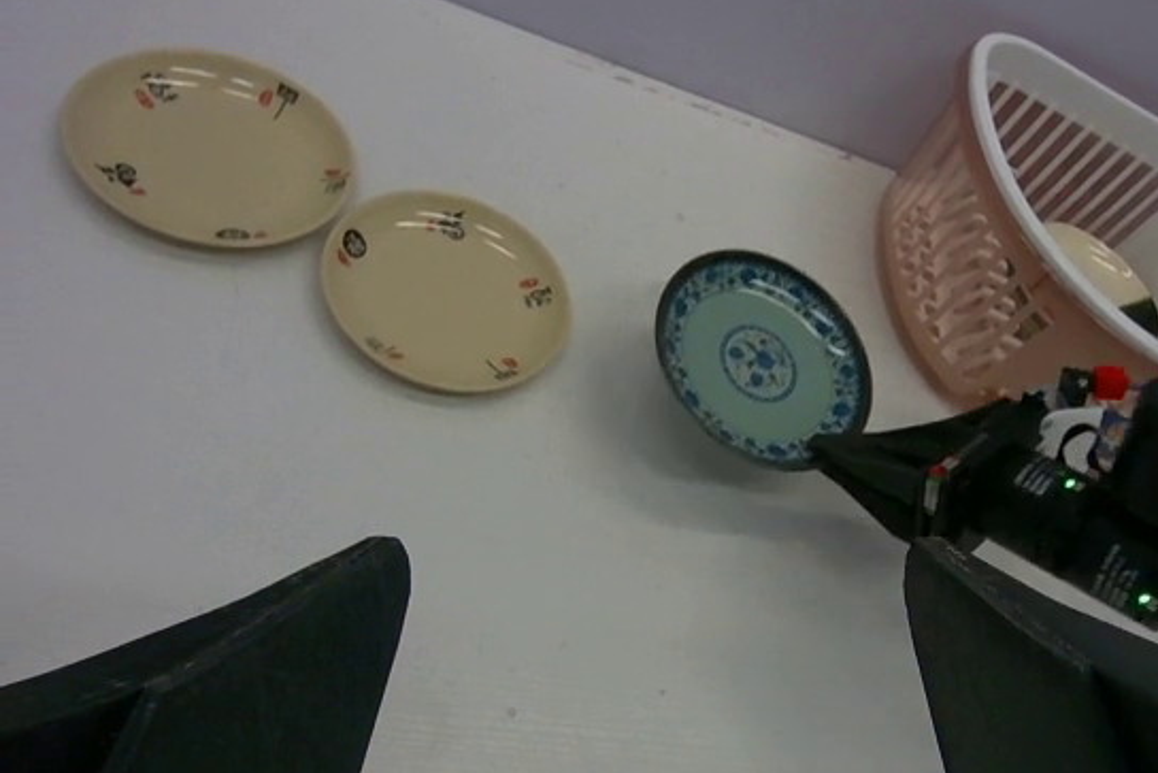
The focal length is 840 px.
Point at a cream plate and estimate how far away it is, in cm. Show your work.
Location: (448, 292)
Opposite edges: (330, 234), (560, 349)
Size in pixels = sqrt((560 - 330)**2 + (349 - 234)**2) = 257 px
Real size ~ 14.9 cm
Depth = focal length * real size / size in pixels = 840 * 14.9 / 257 = 48.7 cm
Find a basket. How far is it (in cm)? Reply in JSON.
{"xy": [1033, 147], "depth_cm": 73.2}
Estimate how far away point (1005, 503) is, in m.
0.422
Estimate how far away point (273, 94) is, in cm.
51.7
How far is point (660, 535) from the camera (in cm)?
49.9
